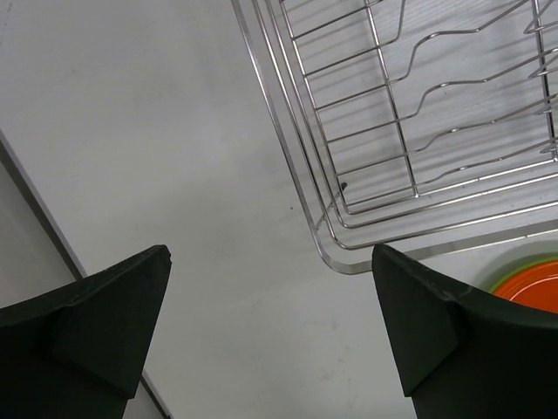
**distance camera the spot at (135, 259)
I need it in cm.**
About 12.2 centimetres.

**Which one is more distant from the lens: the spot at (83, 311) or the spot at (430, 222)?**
The spot at (430, 222).

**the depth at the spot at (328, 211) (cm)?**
About 34.4 centimetres.

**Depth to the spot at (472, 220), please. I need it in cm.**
About 32.3 centimetres.

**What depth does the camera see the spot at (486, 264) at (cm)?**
About 33.5 centimetres.

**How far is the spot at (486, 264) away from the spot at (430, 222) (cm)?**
About 7.1 centimetres.

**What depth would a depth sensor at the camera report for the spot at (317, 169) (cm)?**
About 33.6 centimetres.

